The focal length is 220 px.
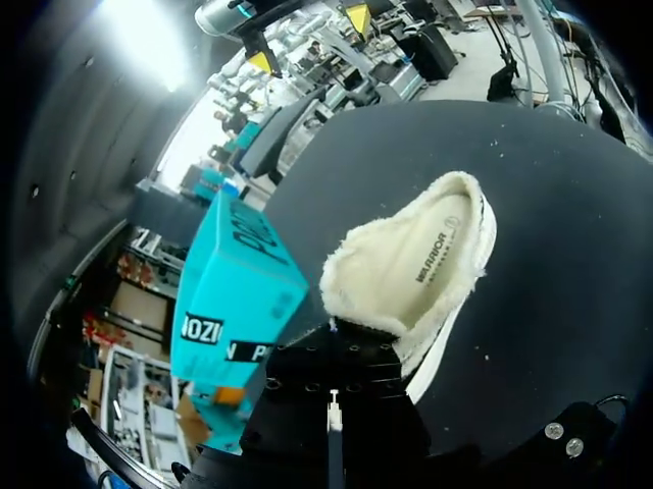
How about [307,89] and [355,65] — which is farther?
[307,89]

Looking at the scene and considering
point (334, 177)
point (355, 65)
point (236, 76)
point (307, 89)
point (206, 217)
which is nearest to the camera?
point (334, 177)

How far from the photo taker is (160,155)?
10.853 ft

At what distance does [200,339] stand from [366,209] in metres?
0.325

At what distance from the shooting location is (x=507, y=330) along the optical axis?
0.417 feet

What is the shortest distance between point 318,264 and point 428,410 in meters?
0.256

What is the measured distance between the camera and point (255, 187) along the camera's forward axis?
123.4 centimetres

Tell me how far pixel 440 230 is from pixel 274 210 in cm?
47.5

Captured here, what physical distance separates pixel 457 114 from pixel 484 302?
0.285 meters

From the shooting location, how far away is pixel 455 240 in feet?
0.564

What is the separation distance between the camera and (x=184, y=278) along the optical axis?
526 millimetres

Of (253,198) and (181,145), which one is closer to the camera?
(253,198)

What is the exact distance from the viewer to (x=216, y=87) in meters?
0.931

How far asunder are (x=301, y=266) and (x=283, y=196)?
283 millimetres

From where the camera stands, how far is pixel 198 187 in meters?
1.533

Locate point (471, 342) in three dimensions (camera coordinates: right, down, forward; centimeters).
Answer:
(12.2, 8.1, 14.7)

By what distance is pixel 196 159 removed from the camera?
3.820m

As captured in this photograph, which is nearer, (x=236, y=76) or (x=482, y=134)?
(x=482, y=134)

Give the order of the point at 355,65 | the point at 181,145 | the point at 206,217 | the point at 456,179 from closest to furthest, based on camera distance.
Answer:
the point at 456,179, the point at 206,217, the point at 355,65, the point at 181,145

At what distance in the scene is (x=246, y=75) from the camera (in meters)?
1.523

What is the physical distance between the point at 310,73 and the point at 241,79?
186.7cm

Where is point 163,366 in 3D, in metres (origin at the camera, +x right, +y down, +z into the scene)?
(-1.676, 1.153, 1.411)

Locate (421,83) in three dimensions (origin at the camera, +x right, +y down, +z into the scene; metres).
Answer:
(0.853, -1.599, 1.461)
